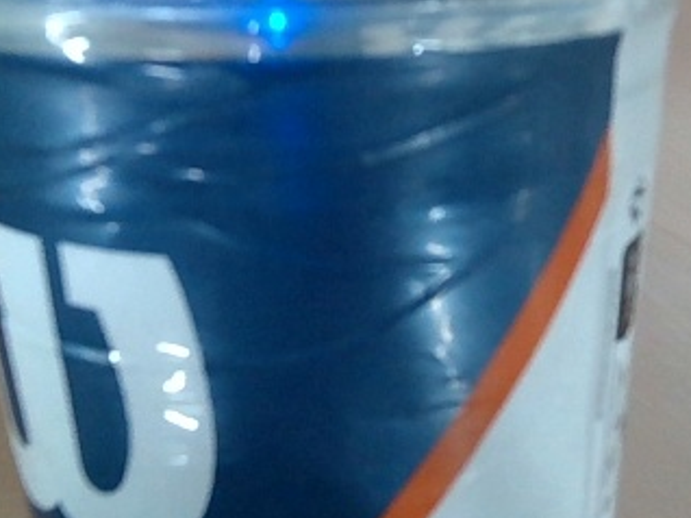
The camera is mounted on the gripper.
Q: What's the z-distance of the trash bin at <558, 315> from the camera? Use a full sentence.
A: I can't tell, because I don't see any trash bin.
